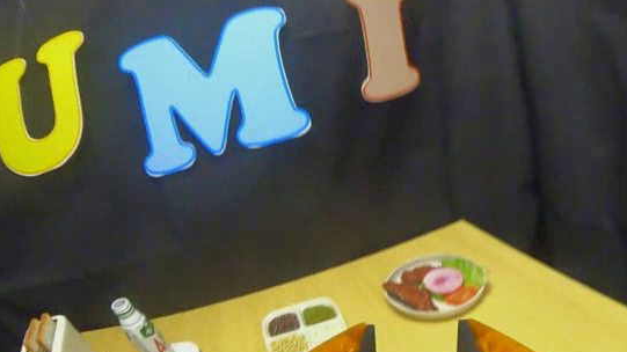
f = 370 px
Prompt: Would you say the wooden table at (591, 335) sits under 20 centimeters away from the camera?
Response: No

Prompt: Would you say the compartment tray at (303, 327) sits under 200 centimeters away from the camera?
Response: Yes

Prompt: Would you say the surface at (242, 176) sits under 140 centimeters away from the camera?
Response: Yes

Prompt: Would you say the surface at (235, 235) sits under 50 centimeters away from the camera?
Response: No

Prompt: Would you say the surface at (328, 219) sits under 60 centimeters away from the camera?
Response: No

